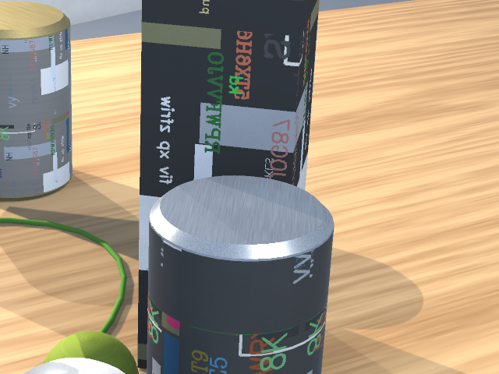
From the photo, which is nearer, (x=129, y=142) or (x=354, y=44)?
(x=129, y=142)

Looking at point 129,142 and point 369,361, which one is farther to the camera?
point 129,142

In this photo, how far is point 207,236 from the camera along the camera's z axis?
437 mm

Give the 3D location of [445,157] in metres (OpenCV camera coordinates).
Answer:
(0.140, -0.021, 0.823)

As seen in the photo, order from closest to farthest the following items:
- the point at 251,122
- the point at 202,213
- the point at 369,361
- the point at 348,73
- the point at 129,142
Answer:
the point at 202,213
the point at 251,122
the point at 369,361
the point at 129,142
the point at 348,73

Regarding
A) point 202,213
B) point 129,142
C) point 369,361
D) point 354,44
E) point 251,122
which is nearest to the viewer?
point 202,213

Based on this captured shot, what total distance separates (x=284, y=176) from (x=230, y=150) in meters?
0.026

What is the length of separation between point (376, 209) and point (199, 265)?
316 millimetres

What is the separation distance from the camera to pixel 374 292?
0.633 m

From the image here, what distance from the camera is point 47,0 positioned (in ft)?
12.981

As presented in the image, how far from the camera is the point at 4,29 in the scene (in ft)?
2.219

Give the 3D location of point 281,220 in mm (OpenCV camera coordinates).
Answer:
(12, 13, 453)

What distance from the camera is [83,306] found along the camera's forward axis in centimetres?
60.4

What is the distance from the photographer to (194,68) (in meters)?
0.488

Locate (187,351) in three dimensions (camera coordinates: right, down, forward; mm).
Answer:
(-24, 64, 452)

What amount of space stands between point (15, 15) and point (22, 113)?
62 millimetres

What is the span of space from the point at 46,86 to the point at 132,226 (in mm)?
99

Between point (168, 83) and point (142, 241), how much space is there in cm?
7.7

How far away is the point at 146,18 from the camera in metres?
0.483

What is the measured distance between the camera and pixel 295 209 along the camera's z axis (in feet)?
1.522

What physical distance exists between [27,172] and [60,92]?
0.053 metres

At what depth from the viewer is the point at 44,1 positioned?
394.7cm
